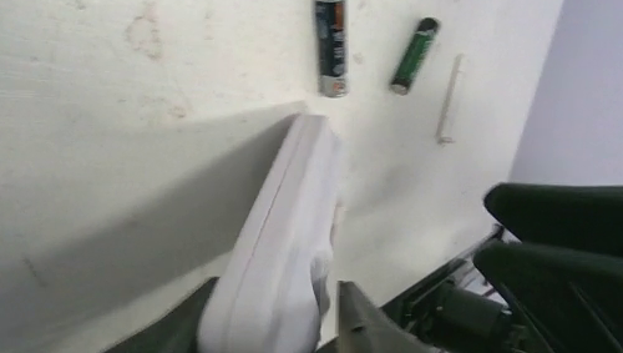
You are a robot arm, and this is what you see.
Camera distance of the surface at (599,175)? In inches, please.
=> 27.9 inches.
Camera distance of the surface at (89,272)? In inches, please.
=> 5.6 inches.
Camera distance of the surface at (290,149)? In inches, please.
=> 7.1 inches.
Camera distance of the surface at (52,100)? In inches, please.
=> 4.7 inches.
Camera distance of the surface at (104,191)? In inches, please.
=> 5.5 inches.
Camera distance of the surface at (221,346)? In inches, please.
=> 4.1 inches.
